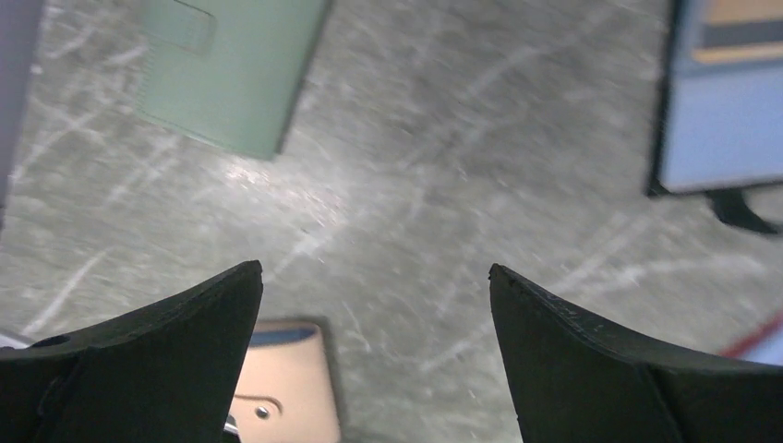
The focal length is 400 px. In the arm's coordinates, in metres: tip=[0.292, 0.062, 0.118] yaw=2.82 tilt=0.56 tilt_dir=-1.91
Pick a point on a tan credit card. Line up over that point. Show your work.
Tan credit card: at (740, 23)
Where the gripper would land: (379, 195)
Offset right in the image ≈ 0.190 m
Offset up in the image ≈ 0.099 m
Image right, in the arm's axes = (cos(yaw), sin(yaw)) = (cos(2.82), sin(2.82)) = (-0.949, 0.316)
Image up, in the arm's axes = (-sin(yaw), cos(yaw)) = (-0.316, -0.949)
Move = offset right × image right + offset up × image up = 0.190 × (-0.949, 0.316) + 0.099 × (-0.316, -0.949) = (-0.212, -0.034) m
Goal = tip + move = (0.292, 0.062) + (-0.212, -0.034) = (0.080, 0.028) m
Distance to move = √((-0.212)² + (-0.034)²) = 0.215 m
Lined up to begin with (within 0.02 m)? 0.215 ≥ 0.02, so no
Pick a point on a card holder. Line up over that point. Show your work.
Card holder: at (229, 53)
Where the gripper would land: (379, 195)
Offset right in the image ≈ -0.083 m
Offset up in the image ≈ 0.083 m
Image right, in the arm's axes = (cos(yaw), sin(yaw)) = (cos(2.82), sin(2.82)) = (-0.949, 0.316)
Image up, in the arm's axes = (-sin(yaw), cos(yaw)) = (-0.316, -0.949)
Move = offset right × image right + offset up × image up = -0.083 × (-0.949, 0.316) + 0.083 × (-0.316, -0.949) = (0.053, -0.105) m
Goal = tip + move = (0.292, 0.062) + (0.053, -0.105) = (0.345, -0.043) m
Distance to move = √(0.053² + (-0.105)²) = 0.118 m
Lined up to begin with (within 0.02 m)? 0.118 ≥ 0.02, so no
